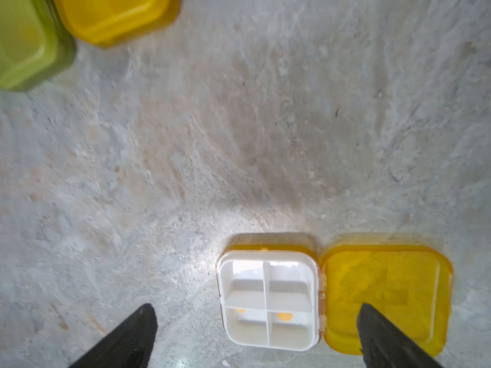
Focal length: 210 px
**Question:** What translation, sideways and vertical only, points the jaws at the lid near column 97, row 21?
**Answer:** Left by 9.2 centimetres and up by 11.9 centimetres

**Question:** What's the remaining forward stroke to the lid near column 97, row 21?
**Answer:** Approx. 8.8 centimetres

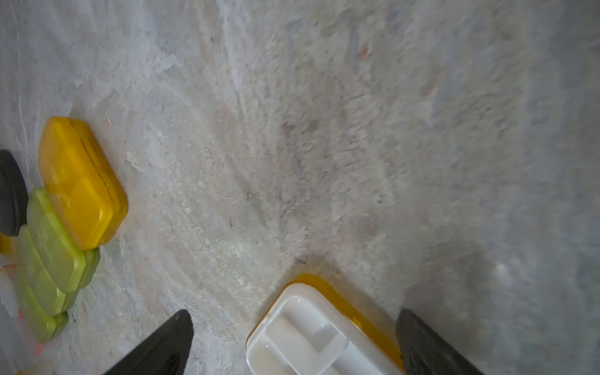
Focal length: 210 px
**Question:** What translation, sideways and vertical only, points the jaws at the orange-lidded pillbox near column 88, row 198?
**Answer:** Left by 16.4 centimetres and up by 1.3 centimetres

**Question:** What's the remaining forward stroke to the orange-lidded pillbox near column 88, row 198?
**Answer:** Approx. 8.8 centimetres

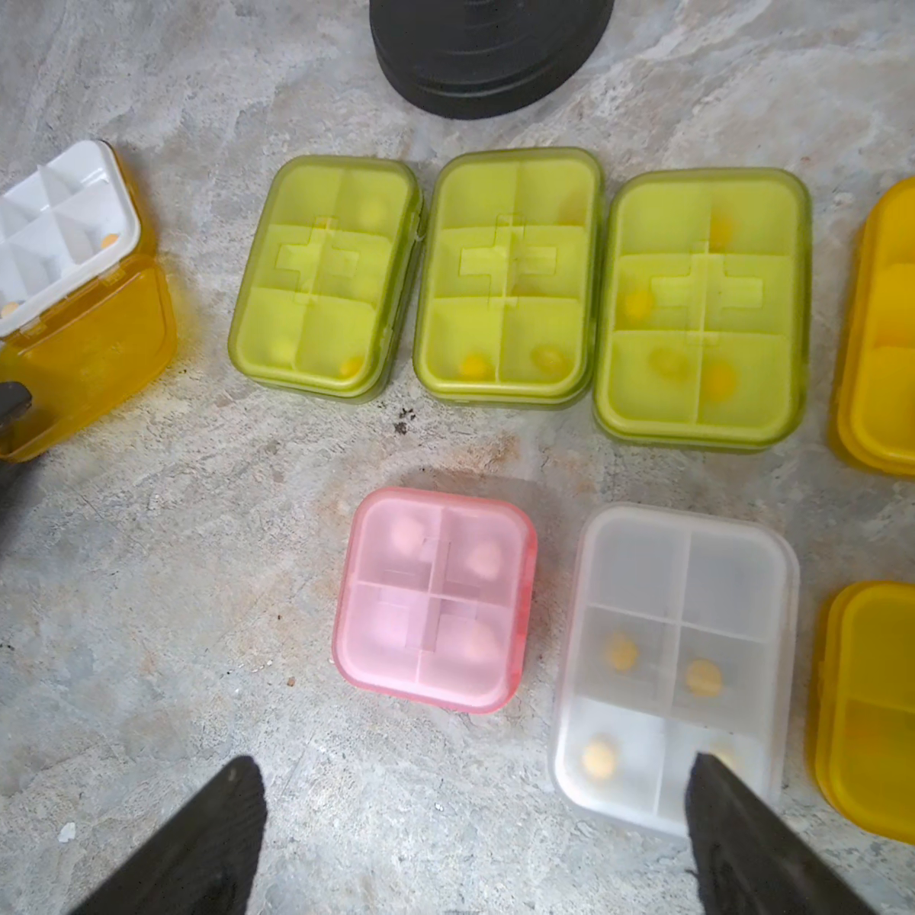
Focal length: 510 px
**Question:** What's the remaining forward stroke to the pink box near column 440, row 554?
**Answer:** Approx. 9.8 centimetres

